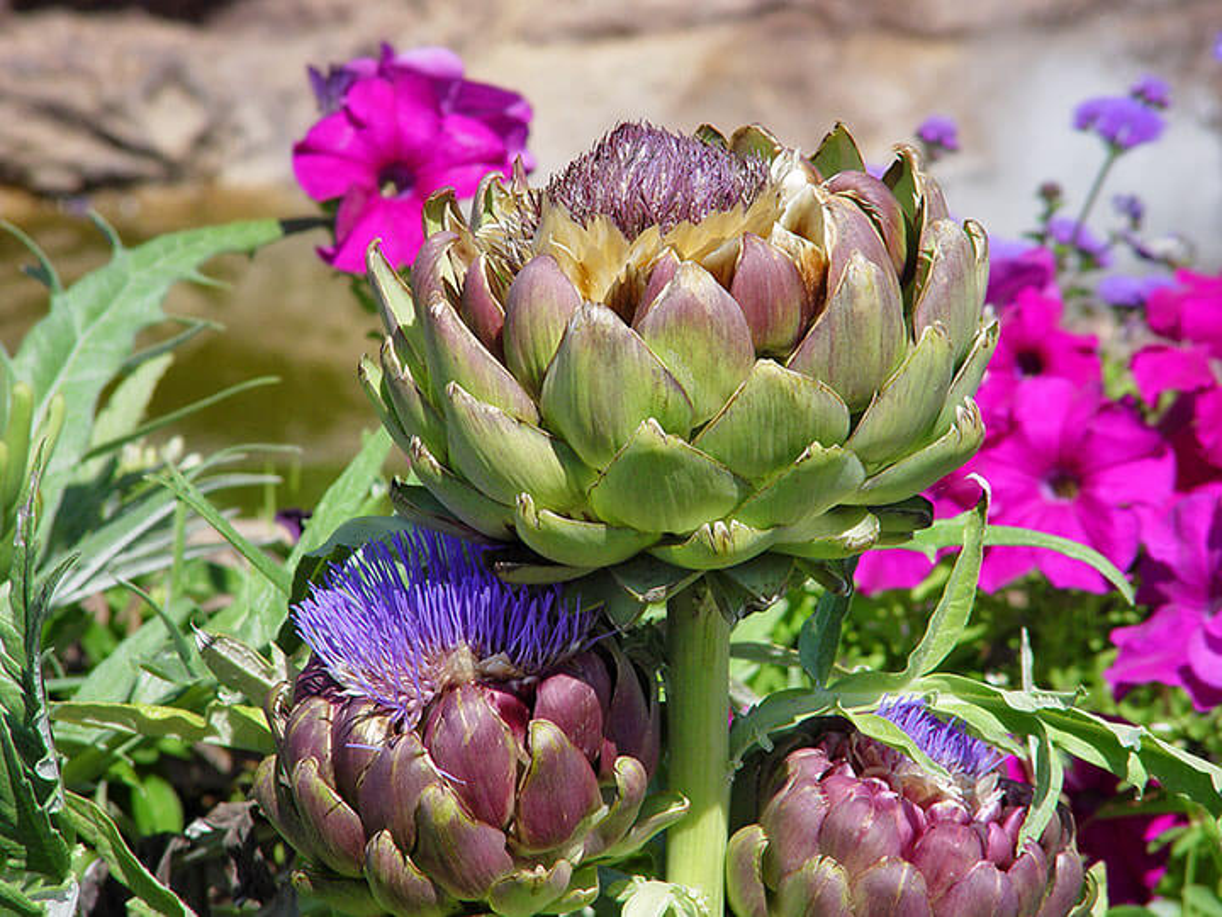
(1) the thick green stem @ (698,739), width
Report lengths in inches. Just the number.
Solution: 0.5
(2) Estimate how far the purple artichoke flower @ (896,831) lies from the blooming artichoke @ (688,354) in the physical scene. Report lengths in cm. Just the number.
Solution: 11.8
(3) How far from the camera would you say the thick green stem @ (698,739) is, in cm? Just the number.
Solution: 42.0
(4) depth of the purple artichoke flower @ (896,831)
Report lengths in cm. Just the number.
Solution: 41.4
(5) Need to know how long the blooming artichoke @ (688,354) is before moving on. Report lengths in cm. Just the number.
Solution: 11.7
